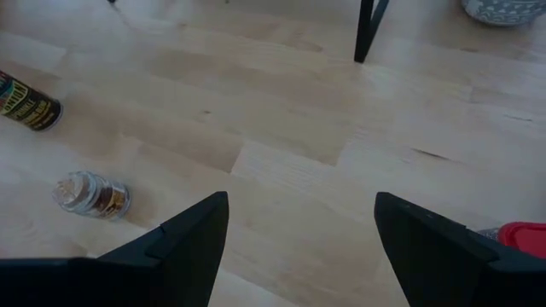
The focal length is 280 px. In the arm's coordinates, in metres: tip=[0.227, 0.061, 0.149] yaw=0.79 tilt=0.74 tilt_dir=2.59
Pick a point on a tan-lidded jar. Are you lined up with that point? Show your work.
Tan-lidded jar: at (91, 196)
Where the gripper would land if lowered vertically: (321, 233)
Gap right in the image ≈ -0.207 m
Gap up in the image ≈ 0.031 m
Image right, in the arm's axes = (cos(yaw), sin(yaw)) = (cos(0.79), sin(0.79)) = (0.704, 0.710)
Image up, in the arm's axes = (-sin(yaw), cos(yaw)) = (-0.710, 0.704)
Move = gap right · image right + gap up · image up = -0.207 · (0.704, 0.710) + 0.031 · (-0.710, 0.704) = (-0.168, -0.125) m
New position = tip + move = (0.227, 0.061) + (-0.168, -0.125) = (0.059, -0.064) m
Distance to move = √((-0.168)² + (-0.125)²) = 0.209 m
Lined up (within 0.02 m)? 0.209 ≥ 0.02, so no
